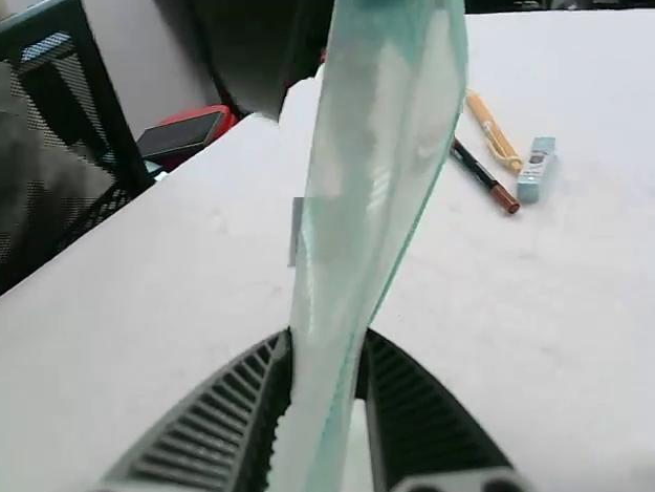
Q1. I want to know how far the spot at (x=266, y=256) is from the camera. In m, please.
A1. Approx. 0.351 meters.

Q2. distance camera the spot at (x=451, y=289)
In m, please.
A2. Approx. 0.283 meters.

Q3. Between the tabletop at (x=539, y=312) and the spot at (x=122, y=36), which is further from where the shot was taken?
A3. The spot at (x=122, y=36).

